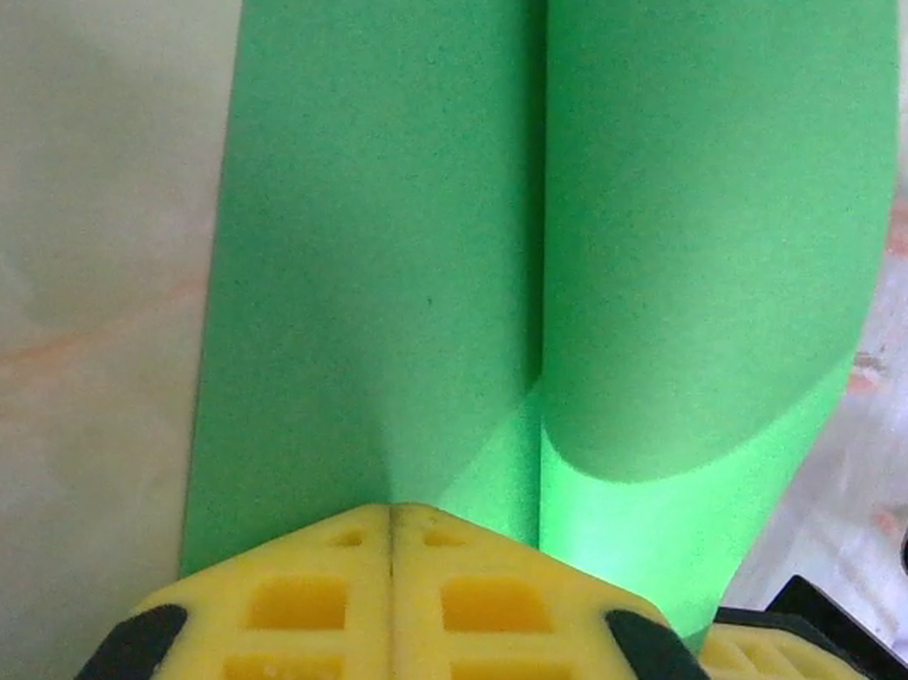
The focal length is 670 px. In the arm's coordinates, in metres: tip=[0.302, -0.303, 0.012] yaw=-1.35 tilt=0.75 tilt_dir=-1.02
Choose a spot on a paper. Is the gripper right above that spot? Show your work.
Paper: at (385, 221)
Spot straight below the gripper: (391, 497)
Gap right in the image: about -0.002 m
Gap up in the image: about 0.040 m
Image right, in the arm's axes = (cos(yaw), sin(yaw)) = (cos(-1.35), sin(-1.35)) = (0.219, -0.976)
Image up, in the arm's axes = (-sin(yaw), cos(yaw)) = (0.976, 0.219)
Move = gap right * image right + gap up * image up = -0.002 * (0.219, -0.976) + 0.040 * (0.976, 0.219) = (0.039, 0.011) m
New position = tip + move = (0.302, -0.303) + (0.039, 0.011) = (0.341, -0.292) m
Length of the move = sqrt(0.039^2 + 0.011^2) = 0.041 m
Lined up (within 0.02 m)? 0.041 >= 0.02, so no
